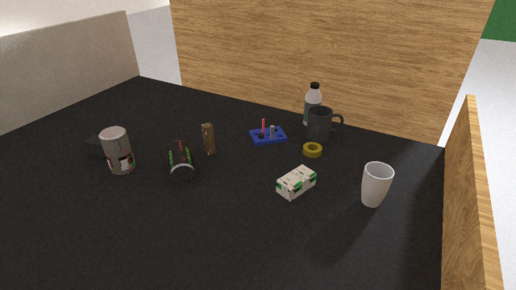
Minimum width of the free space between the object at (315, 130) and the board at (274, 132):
7cm
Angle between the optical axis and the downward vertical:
56 degrees
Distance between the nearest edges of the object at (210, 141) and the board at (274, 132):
13cm
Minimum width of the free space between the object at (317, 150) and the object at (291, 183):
9cm
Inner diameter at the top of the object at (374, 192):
6cm
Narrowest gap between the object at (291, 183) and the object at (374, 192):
11cm
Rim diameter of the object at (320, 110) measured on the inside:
7cm
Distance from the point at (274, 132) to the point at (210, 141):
22cm
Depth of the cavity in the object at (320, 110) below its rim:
9cm
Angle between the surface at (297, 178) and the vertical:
89 degrees
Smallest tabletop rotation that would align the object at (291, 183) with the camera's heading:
49 degrees
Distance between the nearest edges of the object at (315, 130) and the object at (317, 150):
3cm
